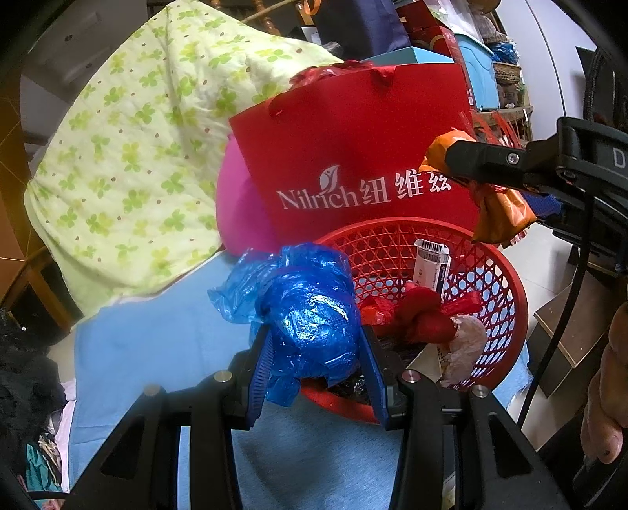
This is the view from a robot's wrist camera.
(1) Of the pale crumpled wrapper near (467, 345) and the crumpled blue plastic bag near (310, 306), which sits deeper in the scene?
Solution: the pale crumpled wrapper
(2) Of the barcode near (429, 255) and the knotted red plastic scrap near (424, 314), which sits deeper in the scene?
Solution: the barcode
(3) Of the spot at pixel (320, 188) and the blue cloth near (157, 353), which sits deeper in the scene?
Solution: the blue cloth near (157, 353)
(4) Of the spot at pixel (440, 82) and the spot at pixel (123, 339), which sits deeper in the scene?
Solution: the spot at pixel (123, 339)
(5) Of the spot at pixel (143, 184) and the spot at pixel (366, 334), which sits deeper in the scene?
Solution: the spot at pixel (143, 184)
(6) Of the spot at pixel (376, 121) and the spot at pixel (357, 292), which sits deeper in the scene?
Solution: the spot at pixel (357, 292)
